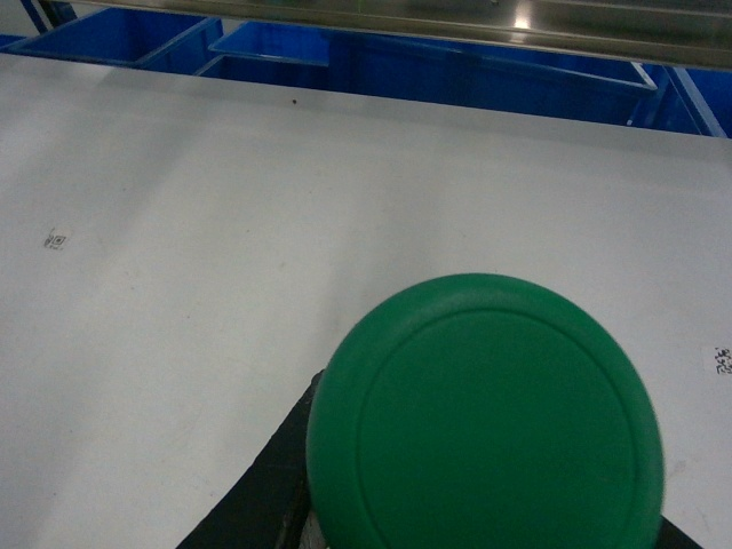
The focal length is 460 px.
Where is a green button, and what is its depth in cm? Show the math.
Location: (486, 418)
Edges: (310, 411), (653, 411)
Size in pixels = 653 - 310 = 343 px
Actual size ≈ 4.8 cm
Distance = focal length · actual size / size in pixels = 460 · 4.8 / 343 = 6.4 cm
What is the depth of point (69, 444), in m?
0.26
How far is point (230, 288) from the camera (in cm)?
31.8
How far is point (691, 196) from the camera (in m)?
0.38
